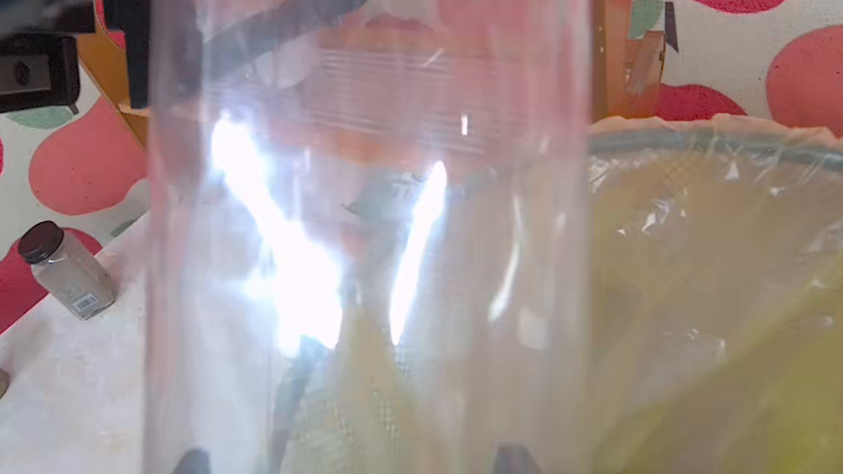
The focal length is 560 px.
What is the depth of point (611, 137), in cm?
20.2
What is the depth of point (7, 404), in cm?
57.8
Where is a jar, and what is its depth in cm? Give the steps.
Pixel: (67, 271)
Endpoints: (31, 228), (101, 310)
Size in pixels = sqrt((101 - 31)^2 + (310 - 228)^2) = 108 px
Actual size: about 11.0 cm
Distance = focal length * actual size / size in pixels = 560 * 11.0 / 108 = 57.0 cm
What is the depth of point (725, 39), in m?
0.46
